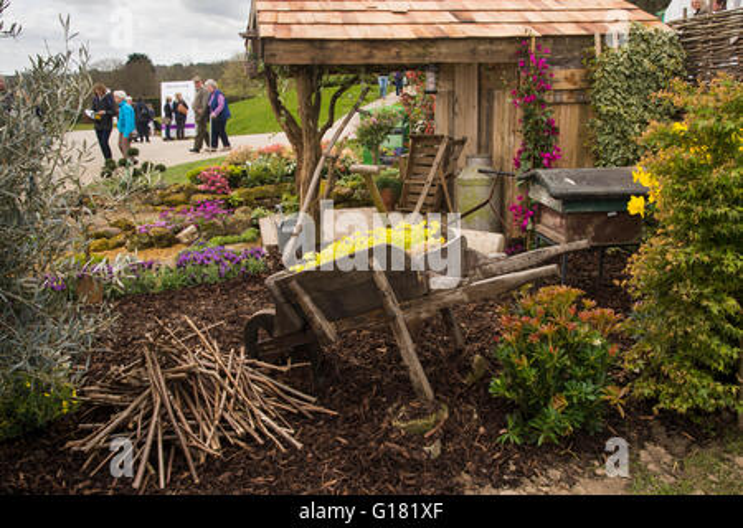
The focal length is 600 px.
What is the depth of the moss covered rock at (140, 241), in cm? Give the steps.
Edge pixels: (127, 244), (152, 238)
Actual size ≈ 36.6 cm
Size in pixels = sqrt((152 - 127)^2 + (244 - 238)^2) = 26 px
Depth = focal length * actual size / size in pixels = 600 * 36.6 / 26 = 844.6 cm
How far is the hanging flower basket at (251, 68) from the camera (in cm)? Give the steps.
Edge pixels: (249, 55), (251, 79)
Actual size ≈ 34.2 cm
Size in pixels = sqrt((251 - 249)^2 + (79 - 55)^2) = 24 px
Depth = focal length * actual size / size in pixels = 600 * 34.2 / 24 = 855.0 cm
